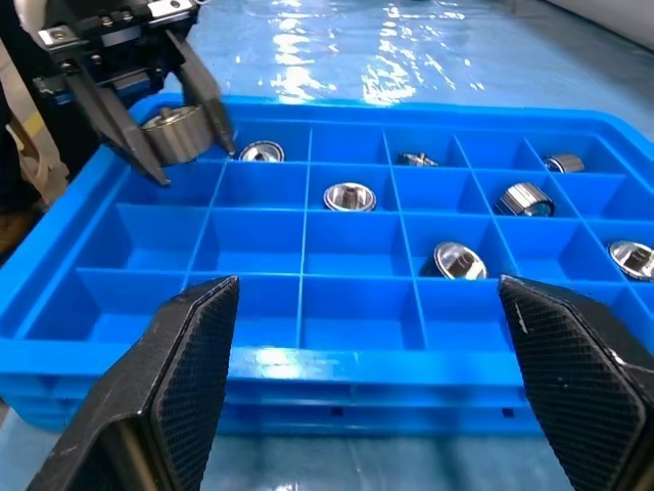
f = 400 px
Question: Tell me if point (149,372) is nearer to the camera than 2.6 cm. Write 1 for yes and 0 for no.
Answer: 0

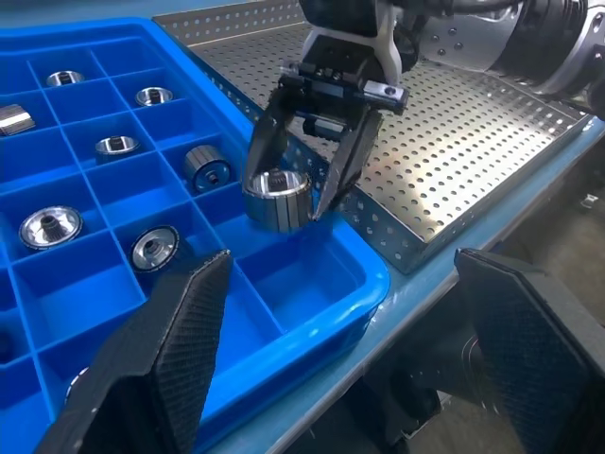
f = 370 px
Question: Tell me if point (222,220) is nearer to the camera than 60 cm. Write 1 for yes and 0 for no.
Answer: 1

